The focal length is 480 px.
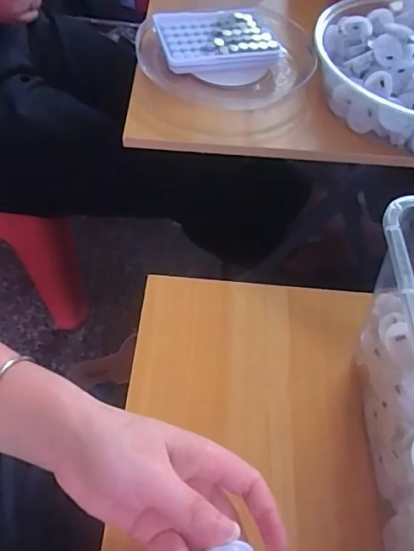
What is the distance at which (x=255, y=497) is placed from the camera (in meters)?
0.278

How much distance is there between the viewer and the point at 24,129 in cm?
64.0

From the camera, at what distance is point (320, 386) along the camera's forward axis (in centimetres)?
36.7

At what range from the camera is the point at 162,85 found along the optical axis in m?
0.522

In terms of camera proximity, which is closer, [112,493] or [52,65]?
[112,493]

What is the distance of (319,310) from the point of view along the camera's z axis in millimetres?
406

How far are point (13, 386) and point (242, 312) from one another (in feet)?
0.612

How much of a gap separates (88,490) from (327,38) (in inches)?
20.48

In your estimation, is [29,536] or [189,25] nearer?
[29,536]

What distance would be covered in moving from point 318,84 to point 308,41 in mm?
107

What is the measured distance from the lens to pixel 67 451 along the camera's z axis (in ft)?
0.891

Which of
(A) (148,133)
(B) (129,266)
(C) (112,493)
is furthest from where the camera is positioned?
(B) (129,266)

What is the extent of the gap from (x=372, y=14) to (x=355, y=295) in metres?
0.363

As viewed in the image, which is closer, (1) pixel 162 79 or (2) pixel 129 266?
(1) pixel 162 79

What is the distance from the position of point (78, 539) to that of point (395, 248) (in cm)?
33.2

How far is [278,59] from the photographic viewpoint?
1.845 ft

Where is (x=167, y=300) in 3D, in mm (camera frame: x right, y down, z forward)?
(-32, 21, 406)

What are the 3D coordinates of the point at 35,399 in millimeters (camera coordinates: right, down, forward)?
(-99, 72, 282)

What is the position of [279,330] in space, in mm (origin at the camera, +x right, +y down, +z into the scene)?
(61, 45, 391)

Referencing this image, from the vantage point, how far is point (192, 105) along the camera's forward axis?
0.506 meters

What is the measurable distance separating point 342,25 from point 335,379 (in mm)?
417

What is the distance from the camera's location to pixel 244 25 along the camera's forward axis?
0.576m

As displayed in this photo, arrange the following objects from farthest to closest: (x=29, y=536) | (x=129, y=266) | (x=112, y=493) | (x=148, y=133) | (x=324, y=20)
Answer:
1. (x=129, y=266)
2. (x=324, y=20)
3. (x=148, y=133)
4. (x=29, y=536)
5. (x=112, y=493)
